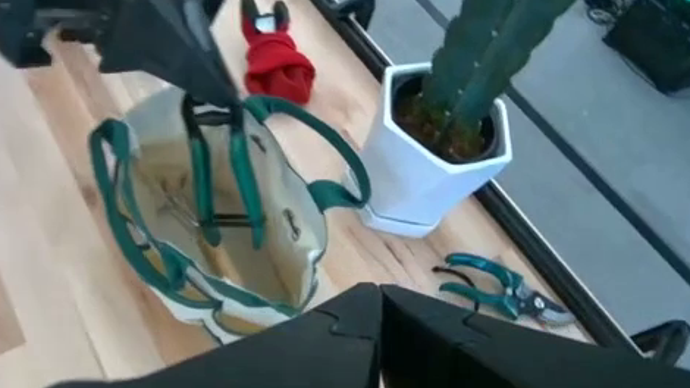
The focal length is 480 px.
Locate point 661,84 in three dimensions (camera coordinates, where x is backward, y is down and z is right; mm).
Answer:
(-2557, -571, 1658)

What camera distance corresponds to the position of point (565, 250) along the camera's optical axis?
1.786 m

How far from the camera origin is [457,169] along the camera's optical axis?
1.391 ft

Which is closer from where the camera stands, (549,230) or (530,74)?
(549,230)

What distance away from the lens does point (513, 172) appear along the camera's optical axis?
194.9 centimetres

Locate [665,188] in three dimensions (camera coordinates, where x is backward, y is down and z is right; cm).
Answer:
(-213.7, -2.1, 142.4)

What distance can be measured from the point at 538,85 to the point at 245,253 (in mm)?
2182

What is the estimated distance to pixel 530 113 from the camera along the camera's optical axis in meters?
2.190

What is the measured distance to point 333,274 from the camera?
1.600 feet

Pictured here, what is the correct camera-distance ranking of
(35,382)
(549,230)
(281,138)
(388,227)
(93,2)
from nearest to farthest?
(93,2), (35,382), (388,227), (281,138), (549,230)

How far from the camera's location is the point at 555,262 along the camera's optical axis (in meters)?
0.553

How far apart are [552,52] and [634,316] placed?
1.425m

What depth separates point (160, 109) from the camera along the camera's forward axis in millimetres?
383

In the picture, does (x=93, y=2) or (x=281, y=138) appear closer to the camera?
(x=93, y=2)

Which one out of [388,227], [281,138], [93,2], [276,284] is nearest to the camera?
[93,2]

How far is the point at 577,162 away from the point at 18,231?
6.941ft

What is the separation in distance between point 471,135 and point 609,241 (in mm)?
1700

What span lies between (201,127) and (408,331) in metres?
0.287

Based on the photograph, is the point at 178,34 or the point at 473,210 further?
the point at 473,210

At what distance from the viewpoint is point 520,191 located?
189.9 centimetres

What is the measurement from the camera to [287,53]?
576mm

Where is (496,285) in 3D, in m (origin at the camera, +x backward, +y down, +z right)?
(-0.527, 0.102, 0.169)

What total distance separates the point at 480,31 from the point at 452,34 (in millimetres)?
30
